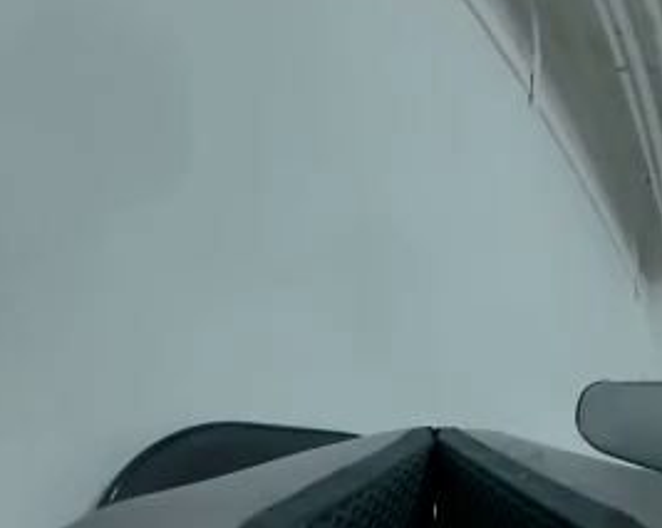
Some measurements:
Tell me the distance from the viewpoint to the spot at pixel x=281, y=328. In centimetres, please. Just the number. 43.8
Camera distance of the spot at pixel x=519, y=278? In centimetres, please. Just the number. 86.5
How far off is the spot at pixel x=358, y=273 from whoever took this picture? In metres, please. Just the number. 0.523
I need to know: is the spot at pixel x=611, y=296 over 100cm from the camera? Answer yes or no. Yes
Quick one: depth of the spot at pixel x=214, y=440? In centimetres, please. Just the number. 36.3
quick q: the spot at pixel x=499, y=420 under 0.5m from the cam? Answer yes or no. No
